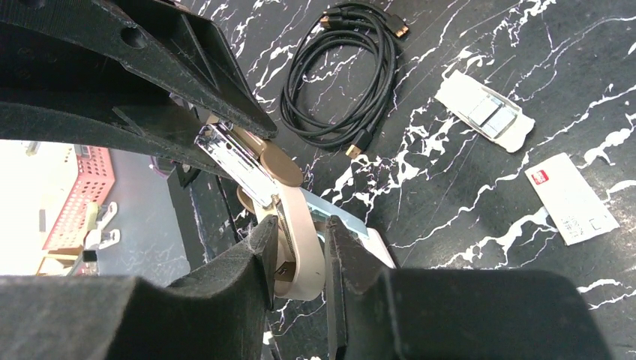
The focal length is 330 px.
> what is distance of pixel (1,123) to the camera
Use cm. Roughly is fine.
14
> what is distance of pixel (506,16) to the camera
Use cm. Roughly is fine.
26
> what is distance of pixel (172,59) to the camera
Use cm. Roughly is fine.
15
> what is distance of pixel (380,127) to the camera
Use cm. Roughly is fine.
33
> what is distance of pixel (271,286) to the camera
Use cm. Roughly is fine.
11
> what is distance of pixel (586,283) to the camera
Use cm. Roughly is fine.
21
